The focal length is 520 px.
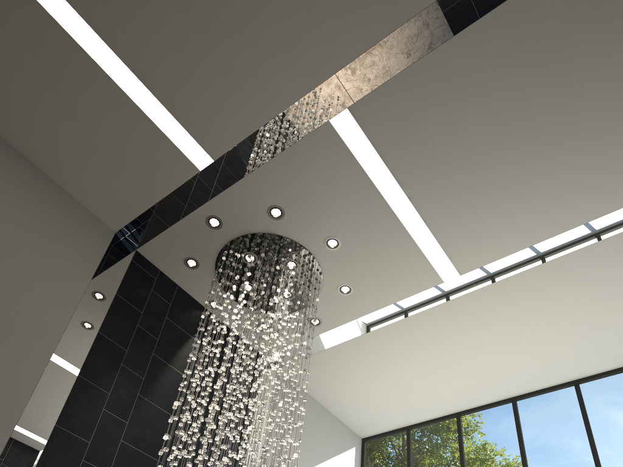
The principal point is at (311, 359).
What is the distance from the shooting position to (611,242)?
5468 millimetres

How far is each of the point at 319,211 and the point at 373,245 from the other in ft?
2.41

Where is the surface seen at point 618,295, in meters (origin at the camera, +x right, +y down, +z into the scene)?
(3.52, -0.74, 6.02)

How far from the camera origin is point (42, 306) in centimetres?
498

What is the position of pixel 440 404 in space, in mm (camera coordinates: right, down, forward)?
(1977, 686, 8061)

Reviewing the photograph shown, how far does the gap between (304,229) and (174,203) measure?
4.66 feet

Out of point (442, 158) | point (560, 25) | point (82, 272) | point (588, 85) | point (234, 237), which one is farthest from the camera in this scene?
point (234, 237)

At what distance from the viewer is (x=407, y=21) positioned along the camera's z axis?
160 inches

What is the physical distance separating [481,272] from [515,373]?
200cm

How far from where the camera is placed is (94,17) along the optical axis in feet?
14.0

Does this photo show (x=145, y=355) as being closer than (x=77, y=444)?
No

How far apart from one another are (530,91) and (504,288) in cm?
227

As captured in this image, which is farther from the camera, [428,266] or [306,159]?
[428,266]

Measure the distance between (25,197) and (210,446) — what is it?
325cm

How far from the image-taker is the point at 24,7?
13.9ft

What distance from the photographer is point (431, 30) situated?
4099mm

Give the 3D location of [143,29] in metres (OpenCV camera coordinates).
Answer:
(-1.37, -2.70, 4.29)

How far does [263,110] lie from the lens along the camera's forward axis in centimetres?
473

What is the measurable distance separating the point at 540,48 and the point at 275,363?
4917 millimetres

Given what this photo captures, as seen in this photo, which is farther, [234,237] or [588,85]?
[234,237]

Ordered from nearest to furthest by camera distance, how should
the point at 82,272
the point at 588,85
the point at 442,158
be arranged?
the point at 588,85, the point at 442,158, the point at 82,272

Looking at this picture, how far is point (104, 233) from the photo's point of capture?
587 centimetres

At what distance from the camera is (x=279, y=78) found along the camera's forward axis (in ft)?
14.8
